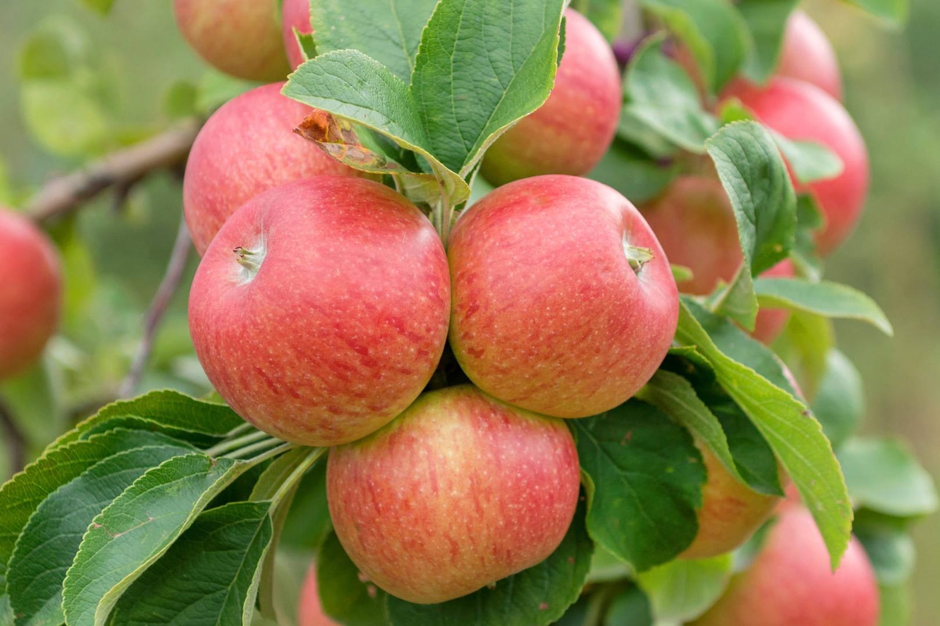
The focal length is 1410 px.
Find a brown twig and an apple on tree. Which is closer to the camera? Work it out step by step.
Brown twig: at (159, 309), depth: about 54.1 cm
Apple on tree: at (322, 309), depth: about 33.8 cm
Comparison: 33.8 < 54.1
Answer: apple on tree
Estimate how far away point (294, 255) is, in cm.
34.1
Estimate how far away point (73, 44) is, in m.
0.66
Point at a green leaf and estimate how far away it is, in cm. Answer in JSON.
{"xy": [783, 435], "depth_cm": 37.2}
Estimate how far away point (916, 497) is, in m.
0.57
